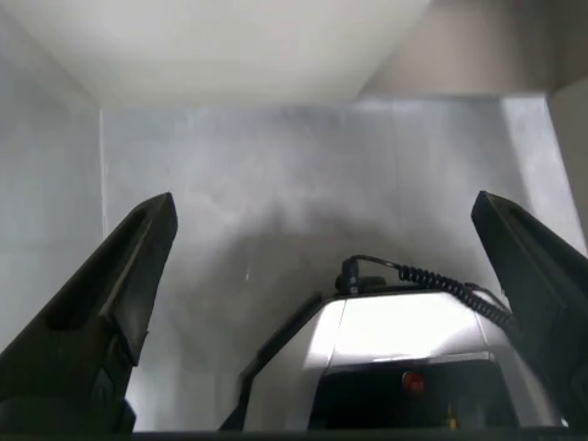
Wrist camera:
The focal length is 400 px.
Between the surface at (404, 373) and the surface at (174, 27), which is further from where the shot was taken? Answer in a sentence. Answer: The surface at (404, 373) is further.
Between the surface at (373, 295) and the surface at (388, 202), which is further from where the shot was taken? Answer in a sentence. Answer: The surface at (388, 202) is further.
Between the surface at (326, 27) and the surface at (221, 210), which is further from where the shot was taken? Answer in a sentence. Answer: The surface at (221, 210) is further.
